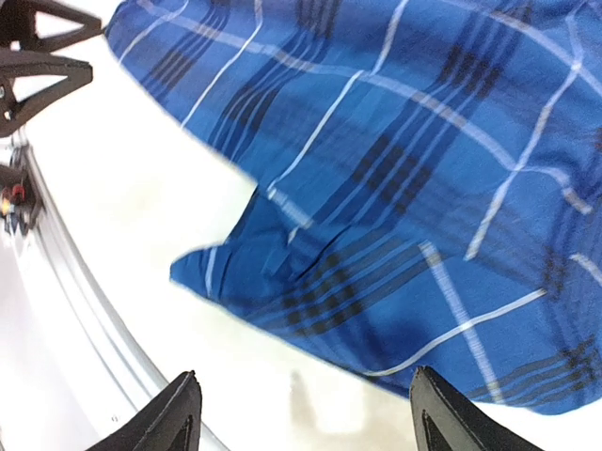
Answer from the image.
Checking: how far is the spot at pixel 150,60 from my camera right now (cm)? Around 27.7 centimeters.
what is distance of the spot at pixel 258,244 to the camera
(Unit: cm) Around 18.3 centimeters.
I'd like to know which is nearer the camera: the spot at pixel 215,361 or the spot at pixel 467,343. The spot at pixel 467,343.
